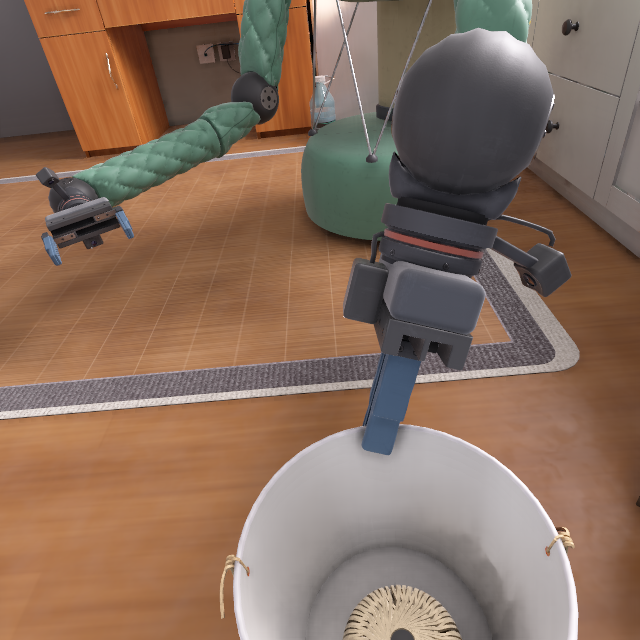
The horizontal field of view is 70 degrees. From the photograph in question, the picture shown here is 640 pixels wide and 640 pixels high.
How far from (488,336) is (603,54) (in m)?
0.72

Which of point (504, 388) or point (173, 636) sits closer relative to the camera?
point (173, 636)

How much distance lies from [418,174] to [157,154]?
849 millimetres

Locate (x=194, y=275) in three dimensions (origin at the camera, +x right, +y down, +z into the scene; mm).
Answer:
(-312, -111, 1139)

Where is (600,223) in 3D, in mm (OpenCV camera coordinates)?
(701, -241, 1144)

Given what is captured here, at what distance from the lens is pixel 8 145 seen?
2604 millimetres

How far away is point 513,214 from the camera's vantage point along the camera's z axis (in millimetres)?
1249

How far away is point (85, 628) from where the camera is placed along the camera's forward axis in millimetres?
511

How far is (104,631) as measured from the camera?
0.51 m

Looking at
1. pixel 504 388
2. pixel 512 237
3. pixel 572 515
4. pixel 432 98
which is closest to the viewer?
pixel 432 98

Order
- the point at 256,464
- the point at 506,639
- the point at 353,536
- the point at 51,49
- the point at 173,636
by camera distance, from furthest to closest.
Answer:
the point at 51,49
the point at 256,464
the point at 173,636
the point at 353,536
the point at 506,639

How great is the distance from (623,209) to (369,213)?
55.6 centimetres

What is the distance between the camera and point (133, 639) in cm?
49.7

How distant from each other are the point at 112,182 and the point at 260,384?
1.683 feet

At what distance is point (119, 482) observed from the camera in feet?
2.18

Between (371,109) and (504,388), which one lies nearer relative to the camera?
(504,388)

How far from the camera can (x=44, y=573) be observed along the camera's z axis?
0.57 meters

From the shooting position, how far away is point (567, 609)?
223 mm

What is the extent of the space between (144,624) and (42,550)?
188mm

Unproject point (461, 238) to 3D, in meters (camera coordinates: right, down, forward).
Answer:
(0.078, -0.045, 0.252)

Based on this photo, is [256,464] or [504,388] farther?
[504,388]

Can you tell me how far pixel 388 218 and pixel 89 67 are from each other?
2231 mm

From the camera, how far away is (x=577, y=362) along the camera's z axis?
0.77 metres
